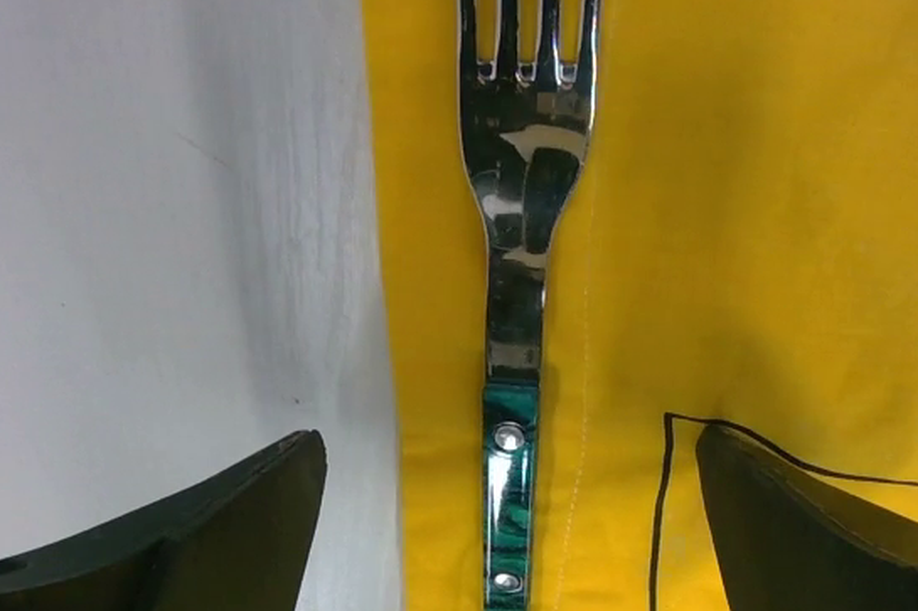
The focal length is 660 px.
1. If the yellow placemat at pixel (794, 256) were dragged vertically to the bottom of the photo, would the bottom-left quarter contain it?
no
2. If this photo were printed and then turned round through a half circle, which side would the yellow placemat at pixel (794, 256) be on, right or left?
left
